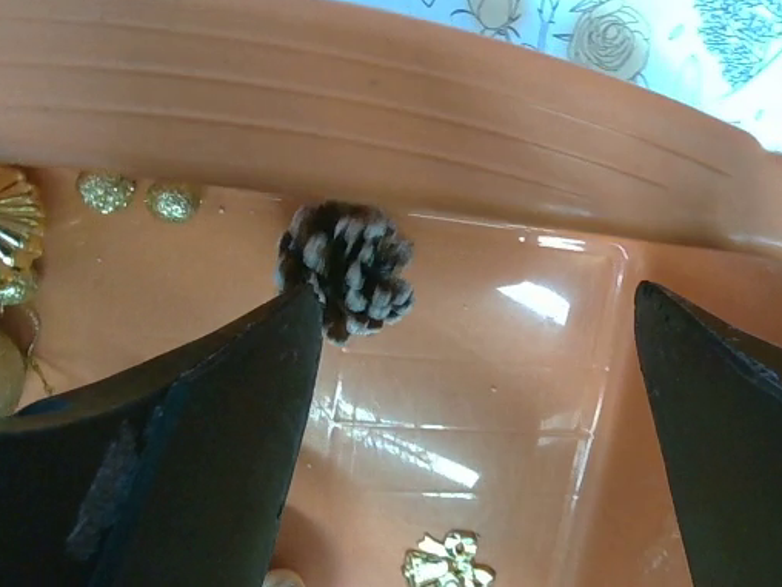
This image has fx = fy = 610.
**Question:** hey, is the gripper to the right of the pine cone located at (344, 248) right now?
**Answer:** yes

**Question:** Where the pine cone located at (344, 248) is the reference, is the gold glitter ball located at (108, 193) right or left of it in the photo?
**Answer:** left

